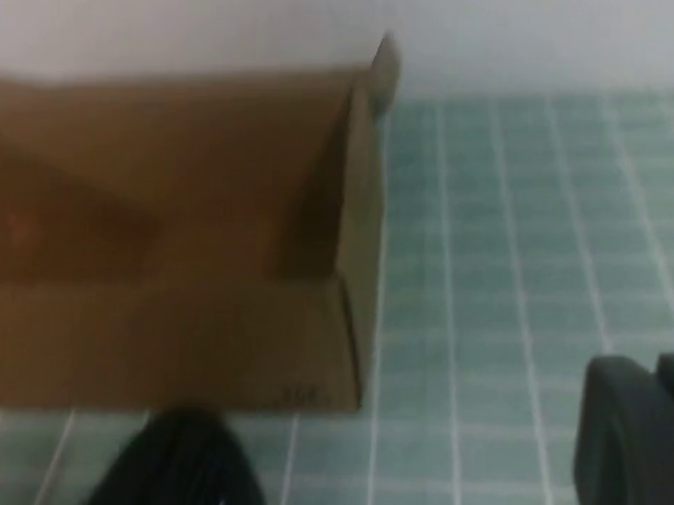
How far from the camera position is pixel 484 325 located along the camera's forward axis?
575 millimetres

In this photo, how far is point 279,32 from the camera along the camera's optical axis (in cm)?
78.5

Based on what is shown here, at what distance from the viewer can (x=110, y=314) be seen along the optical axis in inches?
18.16

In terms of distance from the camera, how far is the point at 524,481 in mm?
478

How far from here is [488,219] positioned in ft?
2.179

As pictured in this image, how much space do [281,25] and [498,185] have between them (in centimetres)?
24.7

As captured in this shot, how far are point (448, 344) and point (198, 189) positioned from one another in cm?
23.6

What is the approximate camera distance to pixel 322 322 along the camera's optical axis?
458 mm

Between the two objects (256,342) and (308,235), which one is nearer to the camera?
(256,342)

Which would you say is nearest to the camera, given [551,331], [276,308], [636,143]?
[276,308]

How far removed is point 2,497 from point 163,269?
209 millimetres

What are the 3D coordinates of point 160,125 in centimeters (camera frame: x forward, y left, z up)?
(63.7, 12.9, 9.4)

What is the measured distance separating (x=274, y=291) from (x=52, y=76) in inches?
19.74

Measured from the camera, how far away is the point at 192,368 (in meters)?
0.493

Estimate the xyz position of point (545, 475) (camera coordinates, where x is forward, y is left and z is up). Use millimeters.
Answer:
(479, -115, -123)

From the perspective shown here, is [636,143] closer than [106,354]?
No

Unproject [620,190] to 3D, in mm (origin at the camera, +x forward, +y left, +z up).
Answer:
(674, -217, 47)

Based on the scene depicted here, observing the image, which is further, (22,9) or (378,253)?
(22,9)

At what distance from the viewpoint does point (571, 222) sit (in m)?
0.651

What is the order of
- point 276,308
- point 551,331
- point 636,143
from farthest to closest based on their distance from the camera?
point 636,143 > point 551,331 > point 276,308

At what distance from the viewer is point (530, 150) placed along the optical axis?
0.732m

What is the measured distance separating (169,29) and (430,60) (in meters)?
0.238

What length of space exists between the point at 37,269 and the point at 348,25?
0.340 meters
